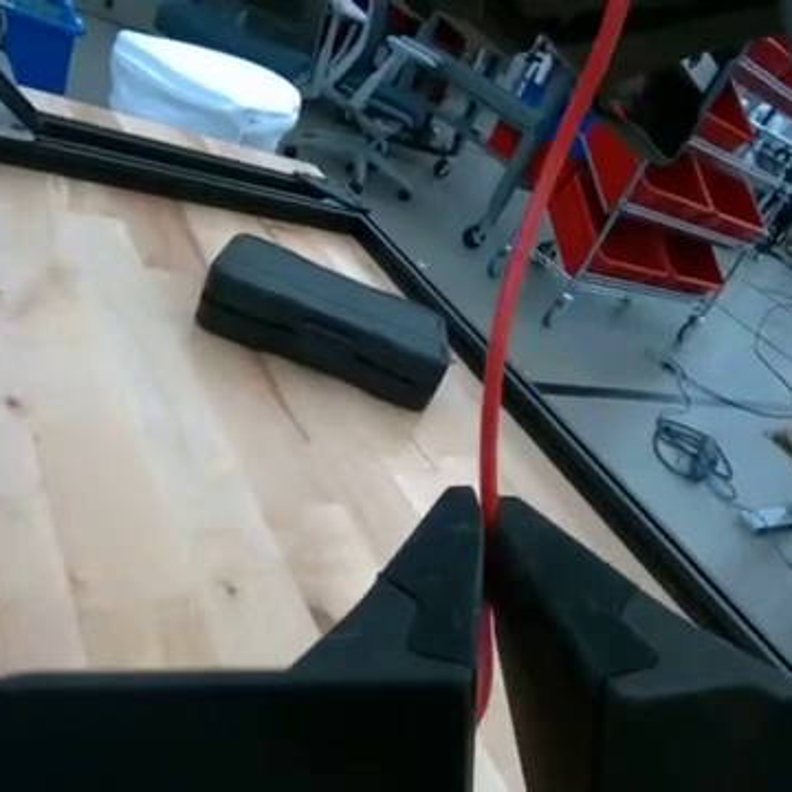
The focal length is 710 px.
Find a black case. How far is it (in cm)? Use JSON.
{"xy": [280, 304], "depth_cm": 42.6}
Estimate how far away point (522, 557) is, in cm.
8.3
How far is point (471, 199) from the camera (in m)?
3.926
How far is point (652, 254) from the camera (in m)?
3.219
